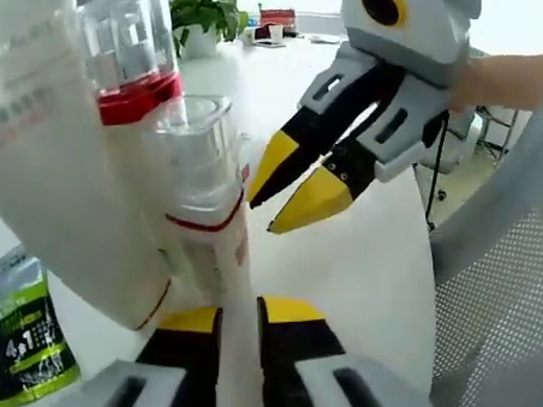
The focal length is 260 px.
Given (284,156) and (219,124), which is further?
(284,156)

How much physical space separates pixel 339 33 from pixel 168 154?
229.4cm

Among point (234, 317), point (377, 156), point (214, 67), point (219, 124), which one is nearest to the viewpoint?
point (219, 124)

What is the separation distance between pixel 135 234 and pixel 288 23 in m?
1.573

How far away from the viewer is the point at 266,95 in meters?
0.423

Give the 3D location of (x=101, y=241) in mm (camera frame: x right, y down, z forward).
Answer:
(-58, 15, 73)

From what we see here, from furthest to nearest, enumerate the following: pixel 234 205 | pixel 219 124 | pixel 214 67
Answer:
pixel 214 67
pixel 234 205
pixel 219 124

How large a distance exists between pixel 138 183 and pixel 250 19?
4.593ft

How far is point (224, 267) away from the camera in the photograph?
113mm

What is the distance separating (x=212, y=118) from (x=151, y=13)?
0.054 meters

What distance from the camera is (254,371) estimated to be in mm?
120

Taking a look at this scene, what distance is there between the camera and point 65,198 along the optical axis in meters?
0.055

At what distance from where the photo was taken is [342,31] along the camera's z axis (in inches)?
68.72

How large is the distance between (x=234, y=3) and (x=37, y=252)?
0.945m

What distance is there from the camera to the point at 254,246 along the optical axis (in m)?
0.185

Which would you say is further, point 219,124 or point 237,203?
point 237,203

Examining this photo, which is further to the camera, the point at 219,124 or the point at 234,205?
the point at 234,205

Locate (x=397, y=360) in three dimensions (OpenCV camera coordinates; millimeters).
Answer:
(80, 97, 120)

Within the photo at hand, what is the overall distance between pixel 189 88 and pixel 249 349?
50.5 cm

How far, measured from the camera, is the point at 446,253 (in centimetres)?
17.1

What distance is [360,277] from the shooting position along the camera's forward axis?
0.166 m

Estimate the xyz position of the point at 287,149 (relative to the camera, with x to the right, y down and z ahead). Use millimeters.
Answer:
(10, -32, 147)

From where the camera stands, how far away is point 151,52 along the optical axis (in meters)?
0.079
